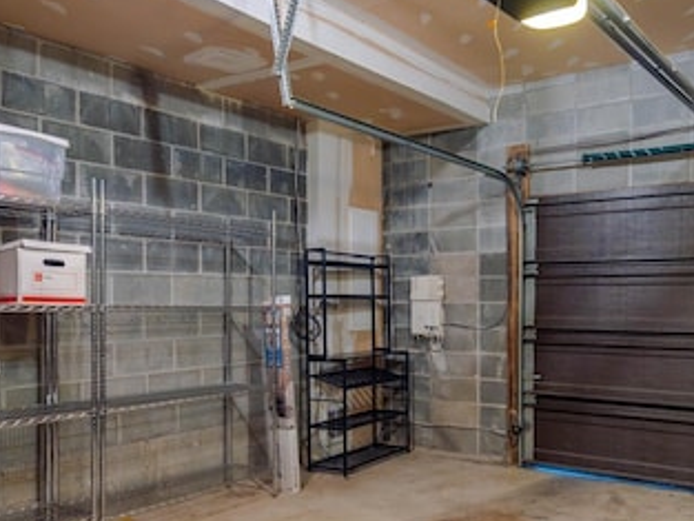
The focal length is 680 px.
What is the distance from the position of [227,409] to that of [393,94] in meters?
2.34

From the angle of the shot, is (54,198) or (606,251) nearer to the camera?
(54,198)

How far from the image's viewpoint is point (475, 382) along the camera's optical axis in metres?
5.03

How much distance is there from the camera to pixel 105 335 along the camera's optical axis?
3735 millimetres

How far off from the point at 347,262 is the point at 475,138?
1367 millimetres

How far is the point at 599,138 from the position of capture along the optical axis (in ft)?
15.0

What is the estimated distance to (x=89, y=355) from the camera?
3874 mm

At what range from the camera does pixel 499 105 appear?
508cm

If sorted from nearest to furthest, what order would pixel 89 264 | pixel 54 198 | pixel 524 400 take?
pixel 54 198 → pixel 89 264 → pixel 524 400

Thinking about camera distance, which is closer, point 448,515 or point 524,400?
point 448,515

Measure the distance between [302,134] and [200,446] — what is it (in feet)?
7.82

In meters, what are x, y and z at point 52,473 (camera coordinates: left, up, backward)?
(1.52, -1.12, -3.63)

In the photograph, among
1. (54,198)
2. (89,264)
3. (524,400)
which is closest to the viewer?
(54,198)

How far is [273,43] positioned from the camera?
3515 mm

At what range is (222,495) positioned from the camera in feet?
13.9

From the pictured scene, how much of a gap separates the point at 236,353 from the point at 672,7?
11.0 ft

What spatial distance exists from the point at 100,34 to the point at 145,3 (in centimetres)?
51

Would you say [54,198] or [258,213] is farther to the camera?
[258,213]

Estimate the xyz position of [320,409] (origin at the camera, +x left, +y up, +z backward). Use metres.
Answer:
(0.19, -1.13, -5.10)

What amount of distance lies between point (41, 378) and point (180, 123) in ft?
5.68

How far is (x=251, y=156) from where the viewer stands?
484 cm

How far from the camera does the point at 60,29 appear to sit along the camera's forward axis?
3670mm

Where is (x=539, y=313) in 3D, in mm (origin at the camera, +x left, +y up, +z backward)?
(-1395, -387, -4757)
